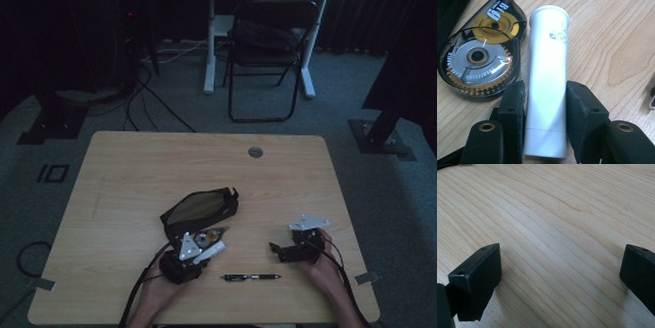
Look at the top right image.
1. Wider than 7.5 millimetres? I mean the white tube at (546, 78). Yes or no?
yes
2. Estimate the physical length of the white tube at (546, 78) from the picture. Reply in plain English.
The length of the white tube at (546, 78) is about 76 millimetres.
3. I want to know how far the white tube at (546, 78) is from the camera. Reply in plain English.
The white tube at (546, 78) has a depth from the camera of 88 millimetres.
